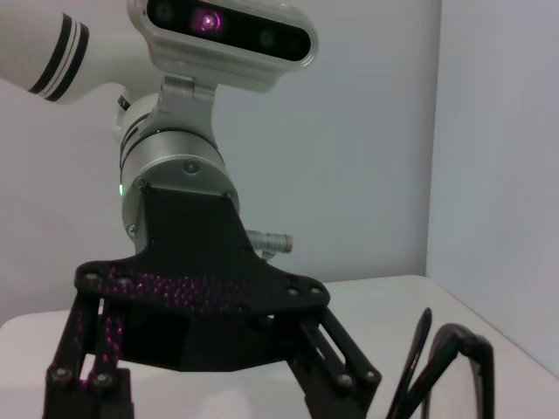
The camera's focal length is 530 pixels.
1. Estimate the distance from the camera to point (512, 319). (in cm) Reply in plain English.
The image puts point (512, 319) at a depth of 62.4 centimeters.
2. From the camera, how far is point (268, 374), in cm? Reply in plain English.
The distance from the camera to point (268, 374) is 56.4 centimeters.
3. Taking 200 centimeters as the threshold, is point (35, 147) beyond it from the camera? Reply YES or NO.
NO
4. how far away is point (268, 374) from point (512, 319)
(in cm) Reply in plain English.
From point (512, 319) to point (268, 374) it is 29.3 centimeters.
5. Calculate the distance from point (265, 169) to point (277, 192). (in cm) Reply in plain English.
Measured point to point, point (265, 169) and point (277, 192) are 3.6 centimeters apart.
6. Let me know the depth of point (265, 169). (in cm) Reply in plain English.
Along the camera's viewing axis, point (265, 169) is 71.6 centimeters out.
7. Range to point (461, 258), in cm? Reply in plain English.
The image puts point (461, 258) at a depth of 71.9 centimeters.
